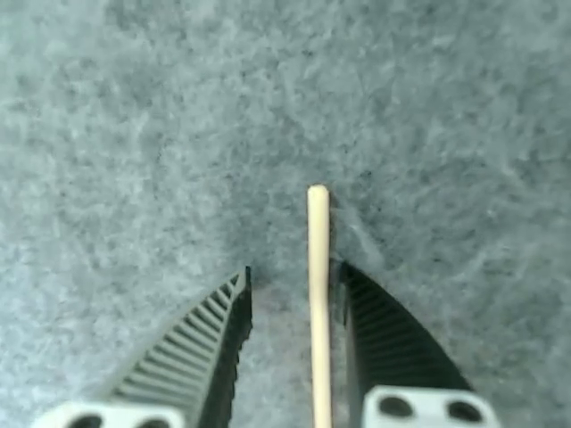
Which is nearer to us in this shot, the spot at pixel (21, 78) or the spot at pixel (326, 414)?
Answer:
spot at pixel (21, 78)
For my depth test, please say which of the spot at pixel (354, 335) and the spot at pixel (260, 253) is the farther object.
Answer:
spot at pixel (260, 253)
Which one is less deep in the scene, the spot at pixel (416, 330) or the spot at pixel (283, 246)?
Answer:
spot at pixel (416, 330)
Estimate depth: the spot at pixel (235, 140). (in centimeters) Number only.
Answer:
10.8
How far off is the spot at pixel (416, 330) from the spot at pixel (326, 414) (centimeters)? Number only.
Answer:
5.9
